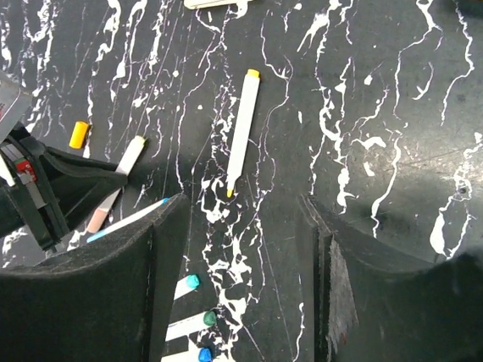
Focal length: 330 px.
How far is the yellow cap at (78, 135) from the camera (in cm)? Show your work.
Actual size ≈ 3.2 cm
Endpoints: (75, 148), (83, 122)
Size in the image = √((83 - 75)² + (148 - 122)²) = 27 px
Depth = focal length × actual size / size in the image = 330 × 3.2 / 27 = 39.1 cm
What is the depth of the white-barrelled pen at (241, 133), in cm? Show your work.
Actual size ≈ 11.2 cm
Endpoints: (229, 197), (254, 70)
Size in the image = √((254 - 229)² + (197 - 70)²) = 129 px
Depth = focal length × actual size / size in the image = 330 × 11.2 / 129 = 28.7 cm
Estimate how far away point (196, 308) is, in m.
0.307
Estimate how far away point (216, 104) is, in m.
0.311
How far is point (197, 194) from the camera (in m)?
0.314
